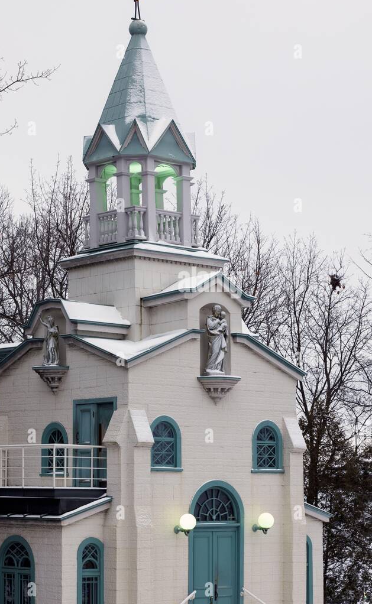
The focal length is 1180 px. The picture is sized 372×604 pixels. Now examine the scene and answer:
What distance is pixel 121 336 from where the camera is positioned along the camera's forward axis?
30347 mm

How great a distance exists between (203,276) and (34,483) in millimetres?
6883

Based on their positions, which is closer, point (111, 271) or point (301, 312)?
point (111, 271)

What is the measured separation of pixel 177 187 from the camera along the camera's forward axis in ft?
106

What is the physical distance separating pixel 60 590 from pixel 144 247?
902 cm

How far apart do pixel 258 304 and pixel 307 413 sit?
645 cm

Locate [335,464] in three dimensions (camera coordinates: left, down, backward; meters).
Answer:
(-5.10, 5.55, -40.40)

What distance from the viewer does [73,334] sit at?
29589 millimetres

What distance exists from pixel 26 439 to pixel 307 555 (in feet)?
26.8

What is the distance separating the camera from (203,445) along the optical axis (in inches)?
1149

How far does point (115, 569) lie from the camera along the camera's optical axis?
2711 cm

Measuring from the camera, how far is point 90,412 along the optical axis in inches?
1151

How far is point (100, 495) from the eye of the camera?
2787cm

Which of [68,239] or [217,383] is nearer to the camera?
[217,383]

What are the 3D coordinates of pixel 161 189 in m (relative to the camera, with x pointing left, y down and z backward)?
(0.69, -3.14, -33.01)

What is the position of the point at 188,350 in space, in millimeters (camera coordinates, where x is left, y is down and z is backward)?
(-58, 1203, -29200)

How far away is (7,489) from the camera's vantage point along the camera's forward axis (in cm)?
2884

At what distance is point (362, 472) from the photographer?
128 feet

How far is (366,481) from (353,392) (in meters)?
7.18

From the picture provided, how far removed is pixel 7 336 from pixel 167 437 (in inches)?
768
